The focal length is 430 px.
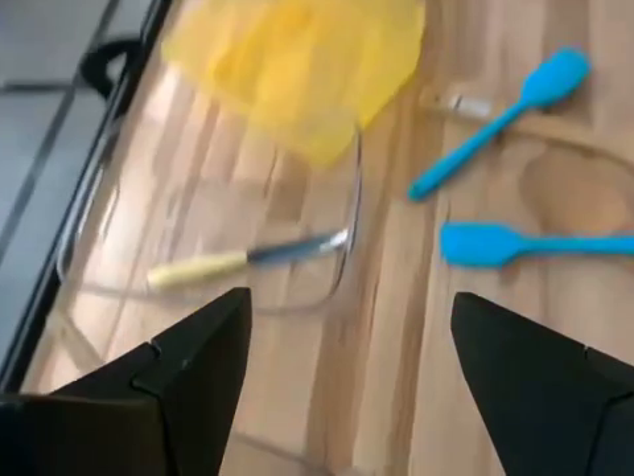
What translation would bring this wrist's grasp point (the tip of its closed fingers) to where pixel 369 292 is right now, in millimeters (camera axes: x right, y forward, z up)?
(38, 278, -30)

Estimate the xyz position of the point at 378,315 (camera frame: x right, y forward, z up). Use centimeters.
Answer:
(5.4, 37.8, -6.8)

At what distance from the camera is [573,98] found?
40.6cm

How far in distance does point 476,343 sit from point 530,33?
0.463m

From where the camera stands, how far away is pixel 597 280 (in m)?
0.343

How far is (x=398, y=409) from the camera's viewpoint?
1.131ft

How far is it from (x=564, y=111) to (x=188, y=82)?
17.16 inches

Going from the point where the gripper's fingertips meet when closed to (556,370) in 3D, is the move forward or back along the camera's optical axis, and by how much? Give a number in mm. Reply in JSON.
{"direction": "back", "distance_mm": 42}

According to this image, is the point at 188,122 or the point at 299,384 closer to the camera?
the point at 299,384

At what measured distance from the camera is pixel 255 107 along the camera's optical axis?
0.499 meters

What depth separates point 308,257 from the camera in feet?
1.368

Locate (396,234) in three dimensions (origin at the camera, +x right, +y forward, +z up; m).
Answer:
(0.075, 0.402, 0.003)

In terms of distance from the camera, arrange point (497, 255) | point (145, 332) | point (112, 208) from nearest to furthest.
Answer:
point (497, 255) → point (145, 332) → point (112, 208)

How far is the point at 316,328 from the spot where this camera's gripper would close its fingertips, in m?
0.286

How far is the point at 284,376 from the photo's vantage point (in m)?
0.379

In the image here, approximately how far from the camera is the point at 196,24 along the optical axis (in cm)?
58.3

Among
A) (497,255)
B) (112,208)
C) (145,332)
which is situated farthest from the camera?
(112,208)

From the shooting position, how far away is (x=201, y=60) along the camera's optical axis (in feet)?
1.831

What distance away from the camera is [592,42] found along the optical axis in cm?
42.2

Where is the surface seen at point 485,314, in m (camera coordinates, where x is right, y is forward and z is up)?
(0.035, 0.089, -0.016)

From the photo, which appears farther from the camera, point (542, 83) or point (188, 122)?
point (188, 122)

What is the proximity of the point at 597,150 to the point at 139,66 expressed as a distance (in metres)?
0.552

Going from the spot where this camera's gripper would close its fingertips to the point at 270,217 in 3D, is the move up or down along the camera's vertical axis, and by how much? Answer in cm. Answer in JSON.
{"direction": "up", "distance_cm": 4.1}

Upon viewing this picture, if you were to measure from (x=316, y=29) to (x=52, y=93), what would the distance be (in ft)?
6.750

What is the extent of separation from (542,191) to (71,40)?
2.536m

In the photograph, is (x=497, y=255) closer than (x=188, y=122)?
Yes

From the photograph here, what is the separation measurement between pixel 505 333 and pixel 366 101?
1.373ft
